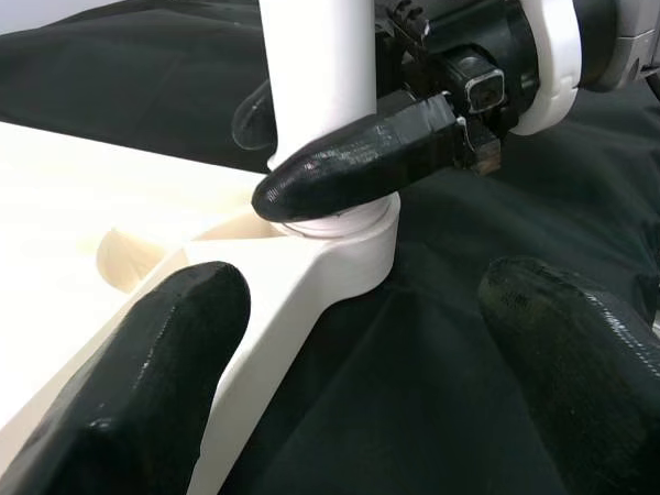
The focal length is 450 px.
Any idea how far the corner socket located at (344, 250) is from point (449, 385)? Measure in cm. 7 centimeters.
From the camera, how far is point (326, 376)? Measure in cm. 20 centimeters.
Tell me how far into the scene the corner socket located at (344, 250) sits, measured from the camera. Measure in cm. 19 centimeters.
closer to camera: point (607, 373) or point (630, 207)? Point (607, 373).
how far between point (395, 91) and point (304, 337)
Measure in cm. 11 centimeters.
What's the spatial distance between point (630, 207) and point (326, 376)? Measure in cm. 22 centimeters.
